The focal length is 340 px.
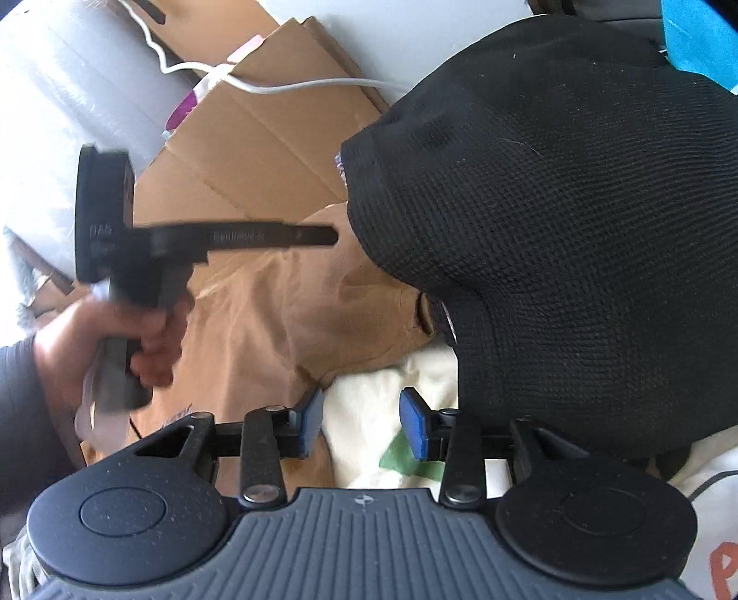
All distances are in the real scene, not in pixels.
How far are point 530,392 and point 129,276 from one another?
202 mm

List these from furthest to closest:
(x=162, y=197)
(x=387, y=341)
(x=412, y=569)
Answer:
(x=162, y=197), (x=387, y=341), (x=412, y=569)

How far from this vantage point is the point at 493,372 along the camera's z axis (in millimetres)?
140

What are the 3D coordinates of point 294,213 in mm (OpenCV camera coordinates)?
(-95, -127, 401)

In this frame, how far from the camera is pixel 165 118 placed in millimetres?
464

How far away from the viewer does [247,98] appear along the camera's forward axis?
10.98 inches

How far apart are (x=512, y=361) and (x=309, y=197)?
0.33 meters

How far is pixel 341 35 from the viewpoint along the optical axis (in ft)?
0.80

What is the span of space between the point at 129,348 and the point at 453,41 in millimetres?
375

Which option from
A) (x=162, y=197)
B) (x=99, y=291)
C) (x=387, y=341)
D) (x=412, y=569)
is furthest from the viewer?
(x=162, y=197)

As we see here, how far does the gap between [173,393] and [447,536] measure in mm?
400

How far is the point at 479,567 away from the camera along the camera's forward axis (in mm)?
39

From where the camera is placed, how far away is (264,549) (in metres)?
0.04

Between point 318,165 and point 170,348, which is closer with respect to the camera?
point 170,348

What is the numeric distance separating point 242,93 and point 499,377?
34.2 cm

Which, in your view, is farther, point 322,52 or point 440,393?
point 322,52

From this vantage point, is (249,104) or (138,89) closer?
(249,104)

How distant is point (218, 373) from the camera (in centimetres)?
31.7

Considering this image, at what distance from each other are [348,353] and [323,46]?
0.943 ft

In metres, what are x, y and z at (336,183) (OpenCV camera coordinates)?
(-0.041, -0.153, 0.371)

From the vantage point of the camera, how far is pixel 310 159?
0.35 metres

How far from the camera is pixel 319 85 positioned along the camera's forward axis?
27.3 cm

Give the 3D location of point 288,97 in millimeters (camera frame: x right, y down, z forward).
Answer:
(-84, -219, 284)
